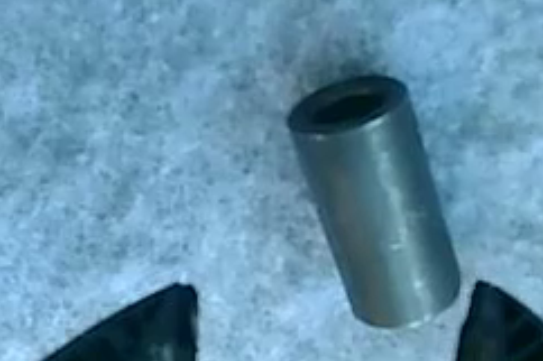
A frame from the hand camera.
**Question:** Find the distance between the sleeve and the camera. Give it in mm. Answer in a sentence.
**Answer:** Along the camera's viewing axis, the sleeve is 142 mm out.

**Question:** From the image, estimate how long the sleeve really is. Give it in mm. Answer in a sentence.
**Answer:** The span of the sleeve along its longest direction is 38 mm.

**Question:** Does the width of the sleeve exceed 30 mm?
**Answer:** No

